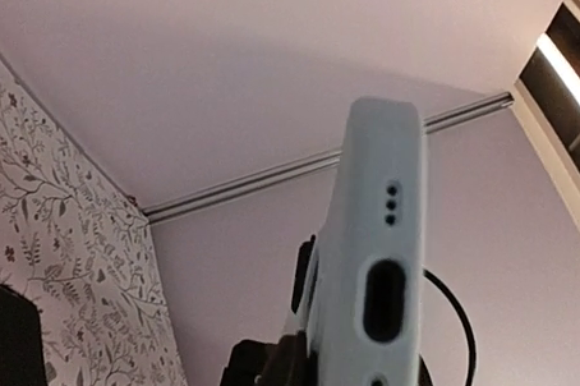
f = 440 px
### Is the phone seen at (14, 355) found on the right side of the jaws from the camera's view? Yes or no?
No.

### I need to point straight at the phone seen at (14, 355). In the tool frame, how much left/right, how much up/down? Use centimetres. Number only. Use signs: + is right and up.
-27.5, -20.0

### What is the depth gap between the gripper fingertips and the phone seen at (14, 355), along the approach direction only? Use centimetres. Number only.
9.6

